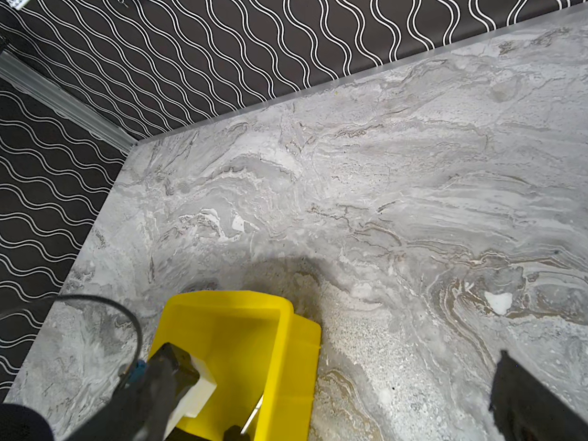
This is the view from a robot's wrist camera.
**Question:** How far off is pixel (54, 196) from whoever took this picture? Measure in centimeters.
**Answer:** Around 80.2 centimeters.

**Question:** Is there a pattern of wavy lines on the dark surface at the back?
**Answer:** Yes, there is.

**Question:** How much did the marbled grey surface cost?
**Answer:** Can't tell from the photo.

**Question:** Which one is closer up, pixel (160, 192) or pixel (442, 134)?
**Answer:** Pixel (442, 134).

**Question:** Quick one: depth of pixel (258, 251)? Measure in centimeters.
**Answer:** Around 45.4 centimeters.

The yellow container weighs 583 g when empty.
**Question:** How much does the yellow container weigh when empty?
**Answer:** The yellow container weighs 583 g when empty.

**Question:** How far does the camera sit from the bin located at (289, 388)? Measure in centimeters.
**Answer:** Around 28.9 centimeters.

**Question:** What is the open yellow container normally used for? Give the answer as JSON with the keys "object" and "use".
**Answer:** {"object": "yellow container", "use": "holding and storing small items"}

